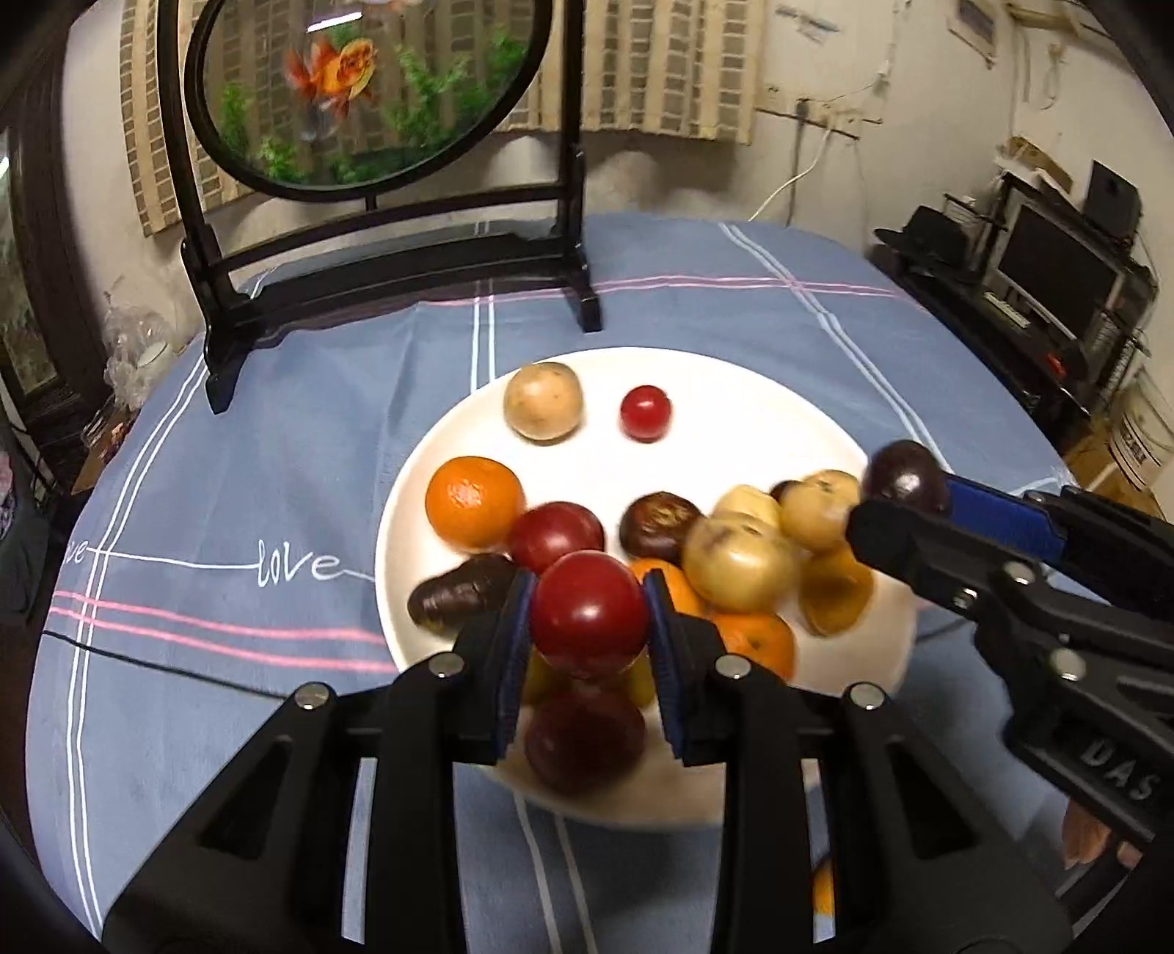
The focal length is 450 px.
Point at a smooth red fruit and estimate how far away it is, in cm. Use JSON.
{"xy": [560, 528], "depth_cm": 17.7}
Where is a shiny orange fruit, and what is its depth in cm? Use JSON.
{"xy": [475, 498], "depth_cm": 18.6}
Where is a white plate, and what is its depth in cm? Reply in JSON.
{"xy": [739, 428], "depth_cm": 26.2}
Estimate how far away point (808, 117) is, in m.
0.765
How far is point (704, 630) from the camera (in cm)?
9.1
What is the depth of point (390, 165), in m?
0.276
